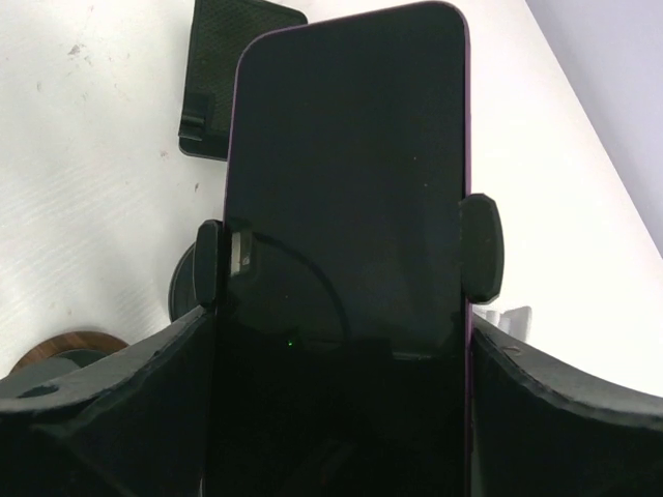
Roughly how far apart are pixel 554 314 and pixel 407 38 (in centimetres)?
44.2

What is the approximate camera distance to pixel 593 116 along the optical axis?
0.530m

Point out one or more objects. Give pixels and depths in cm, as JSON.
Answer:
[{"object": "phone", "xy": [347, 176], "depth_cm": 11.8}]

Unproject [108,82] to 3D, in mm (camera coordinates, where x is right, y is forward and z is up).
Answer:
(-171, 344, 128)

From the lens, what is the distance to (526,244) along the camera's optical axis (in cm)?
47.3

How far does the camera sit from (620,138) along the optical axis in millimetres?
523

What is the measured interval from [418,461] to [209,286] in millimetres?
69

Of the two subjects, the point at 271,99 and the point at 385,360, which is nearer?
the point at 385,360

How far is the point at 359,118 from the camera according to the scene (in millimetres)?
119

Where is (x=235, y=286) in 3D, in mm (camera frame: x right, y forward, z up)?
(-27, 124, -11)

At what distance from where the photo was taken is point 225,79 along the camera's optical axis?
29.3cm

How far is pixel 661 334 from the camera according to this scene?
53.7 cm

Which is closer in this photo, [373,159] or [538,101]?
[373,159]

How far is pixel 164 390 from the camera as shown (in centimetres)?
9.5

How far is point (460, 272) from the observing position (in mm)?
104

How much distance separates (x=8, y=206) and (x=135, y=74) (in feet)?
0.443

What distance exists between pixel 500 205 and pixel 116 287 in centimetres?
37.0

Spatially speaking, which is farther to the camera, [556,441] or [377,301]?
[377,301]
